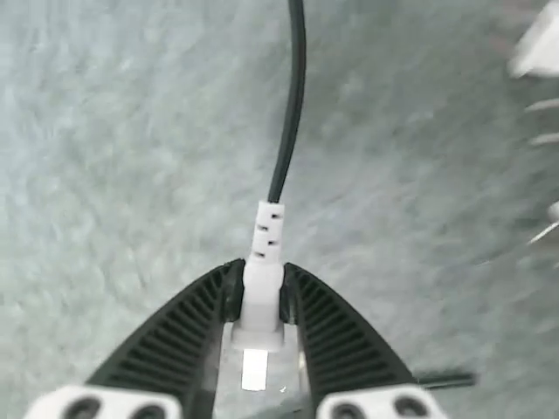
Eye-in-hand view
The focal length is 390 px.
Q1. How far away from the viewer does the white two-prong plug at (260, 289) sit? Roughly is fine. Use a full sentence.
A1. The distance from the camera to the white two-prong plug at (260, 289) comes out to 12 cm.

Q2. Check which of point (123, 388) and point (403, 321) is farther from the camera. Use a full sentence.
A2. Of point (123, 388) and point (403, 321), the one farther from the camera is point (403, 321).

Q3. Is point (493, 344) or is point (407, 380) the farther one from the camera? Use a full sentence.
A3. Comparing point (493, 344) with point (407, 380), the object at greater depth is point (493, 344).

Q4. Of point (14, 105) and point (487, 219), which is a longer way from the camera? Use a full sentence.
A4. Comparing point (14, 105) with point (487, 219), the object at greater depth is point (14, 105).

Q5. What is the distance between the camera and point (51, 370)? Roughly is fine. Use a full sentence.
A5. The camera is separated from point (51, 370) by 25 cm.

